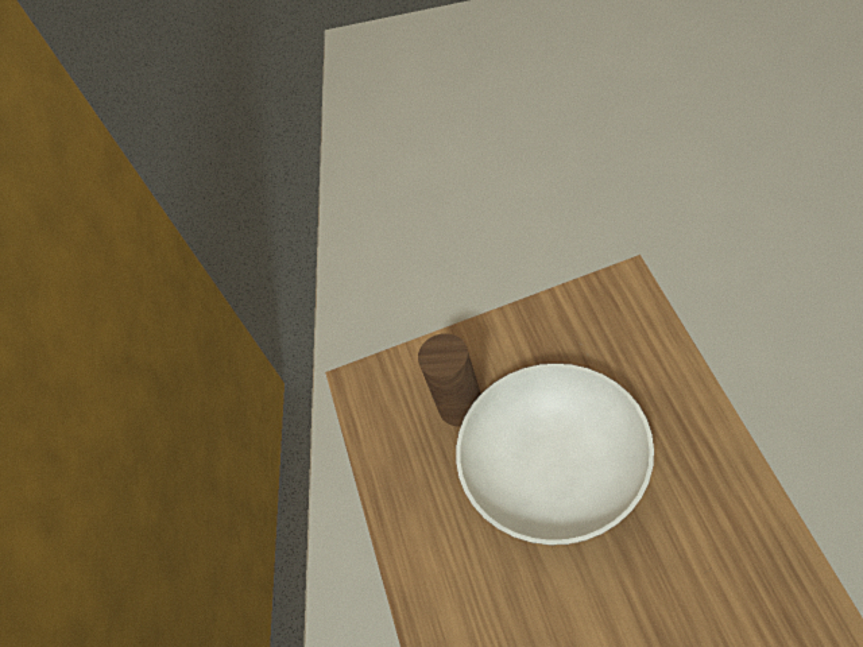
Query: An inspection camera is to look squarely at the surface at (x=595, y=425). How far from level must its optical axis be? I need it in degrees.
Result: 62
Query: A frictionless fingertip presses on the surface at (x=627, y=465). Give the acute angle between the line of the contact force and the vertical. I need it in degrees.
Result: 40
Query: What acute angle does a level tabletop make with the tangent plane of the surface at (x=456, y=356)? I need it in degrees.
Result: 0
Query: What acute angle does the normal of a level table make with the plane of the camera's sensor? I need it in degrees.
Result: 55
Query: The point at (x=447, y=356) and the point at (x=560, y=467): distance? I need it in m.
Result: 0.12
